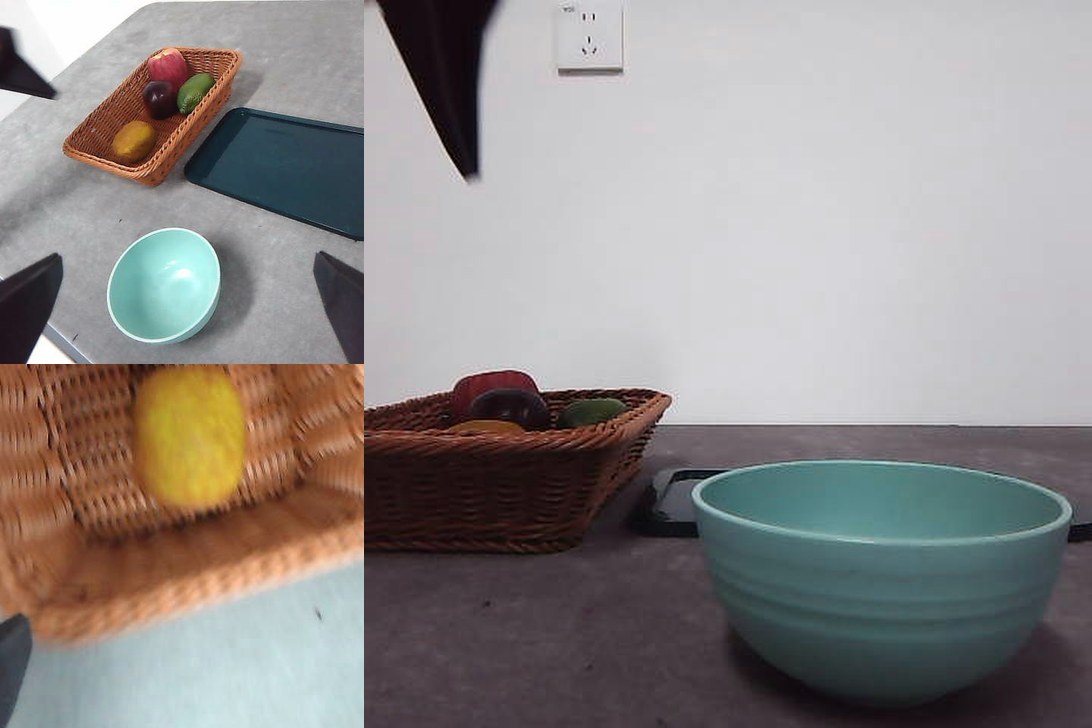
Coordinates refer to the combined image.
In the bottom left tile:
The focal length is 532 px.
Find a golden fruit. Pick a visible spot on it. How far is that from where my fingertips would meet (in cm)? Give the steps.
Where the fingertips would meet: pixel (234, 627), depth ≈ 12.3 cm
Golden fruit: pixel (189, 436), depth ≈ 24.6 cm
Ahead = object depth - fingertip depth = 24.6 - 12.3 = 12.3 cm
Right of the fingertips ≈ -2.0 cm
Down from the fingertips ≈ -5.9 cm
Straight-line distance = √(ahead² + right² + down²) = √(12.3² + (-2.0)² + (-5.9)²) = 13.8 cm
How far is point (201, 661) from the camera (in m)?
0.299
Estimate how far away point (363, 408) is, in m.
0.255
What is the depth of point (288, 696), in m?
0.305
